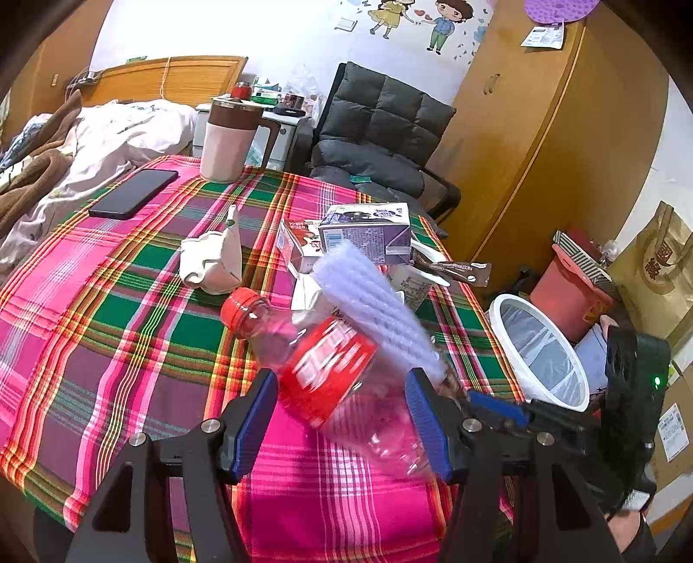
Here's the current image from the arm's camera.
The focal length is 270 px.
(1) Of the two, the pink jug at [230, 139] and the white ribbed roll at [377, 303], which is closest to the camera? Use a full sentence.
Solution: Out of the pink jug at [230, 139] and the white ribbed roll at [377, 303], closest to the camera is the white ribbed roll.
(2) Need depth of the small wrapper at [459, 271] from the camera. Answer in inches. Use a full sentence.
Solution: The camera is separated from the small wrapper at [459, 271] by 8.5 in.
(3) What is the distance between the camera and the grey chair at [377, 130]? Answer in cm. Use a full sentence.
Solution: From the lens, the grey chair at [377, 130] is about 76.4 cm away.
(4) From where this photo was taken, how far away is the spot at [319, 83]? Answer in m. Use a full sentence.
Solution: From the lens, the spot at [319, 83] is about 0.898 m away.
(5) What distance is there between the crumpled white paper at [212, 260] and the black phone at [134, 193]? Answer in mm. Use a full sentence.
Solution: The distance from the crumpled white paper at [212, 260] to the black phone at [134, 193] is 245 mm.
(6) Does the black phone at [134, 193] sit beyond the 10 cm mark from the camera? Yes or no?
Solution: Yes
